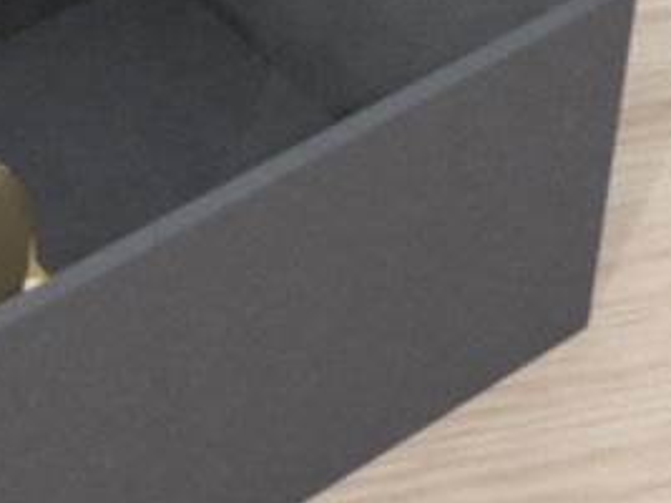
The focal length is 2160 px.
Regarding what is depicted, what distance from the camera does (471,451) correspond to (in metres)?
0.559

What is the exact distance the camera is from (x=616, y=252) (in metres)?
0.608

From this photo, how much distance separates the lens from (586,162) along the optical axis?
0.535 m

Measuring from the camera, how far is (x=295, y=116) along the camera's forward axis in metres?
0.640

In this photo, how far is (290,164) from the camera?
459mm

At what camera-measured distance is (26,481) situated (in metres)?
0.463

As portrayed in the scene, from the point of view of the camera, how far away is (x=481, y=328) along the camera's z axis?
55.1cm

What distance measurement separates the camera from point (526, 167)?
0.518 metres

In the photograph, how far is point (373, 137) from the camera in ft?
1.539
